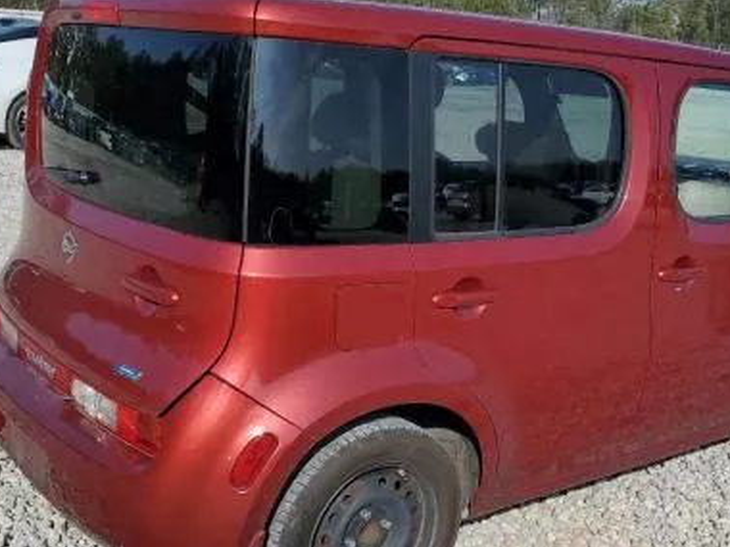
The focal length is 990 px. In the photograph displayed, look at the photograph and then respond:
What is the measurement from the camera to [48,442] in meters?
2.96

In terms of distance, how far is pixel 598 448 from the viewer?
3441 mm

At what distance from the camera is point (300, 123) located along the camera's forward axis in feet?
8.72

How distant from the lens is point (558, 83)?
3.16 m

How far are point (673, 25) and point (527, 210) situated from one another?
225 ft

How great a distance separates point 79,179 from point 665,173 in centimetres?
193

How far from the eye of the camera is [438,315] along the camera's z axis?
113 inches

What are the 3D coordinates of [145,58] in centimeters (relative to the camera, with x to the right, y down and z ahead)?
(-62, -61, 292)

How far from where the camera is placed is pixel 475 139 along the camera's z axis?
297 centimetres

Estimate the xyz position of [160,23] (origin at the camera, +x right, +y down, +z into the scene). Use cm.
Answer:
(-57, -70, 286)

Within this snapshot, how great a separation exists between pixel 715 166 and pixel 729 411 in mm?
1014

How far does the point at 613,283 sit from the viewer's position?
3.26m

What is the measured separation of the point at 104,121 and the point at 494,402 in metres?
1.46

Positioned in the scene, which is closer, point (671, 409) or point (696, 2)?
point (671, 409)

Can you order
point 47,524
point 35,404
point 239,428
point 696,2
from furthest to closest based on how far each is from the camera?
point 696,2 → point 47,524 → point 35,404 → point 239,428

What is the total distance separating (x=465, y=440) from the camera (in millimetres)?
3100

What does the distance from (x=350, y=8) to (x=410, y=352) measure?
3.15 ft

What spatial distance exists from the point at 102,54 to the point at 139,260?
2.40 ft

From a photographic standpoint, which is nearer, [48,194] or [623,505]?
[48,194]

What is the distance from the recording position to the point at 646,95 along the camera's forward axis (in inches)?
131

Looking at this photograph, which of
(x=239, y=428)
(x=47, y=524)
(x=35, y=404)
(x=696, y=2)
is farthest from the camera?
(x=696, y=2)

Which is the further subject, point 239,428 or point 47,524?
point 47,524

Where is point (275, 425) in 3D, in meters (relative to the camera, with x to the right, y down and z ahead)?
(-0.23, 0.40, 2.61)
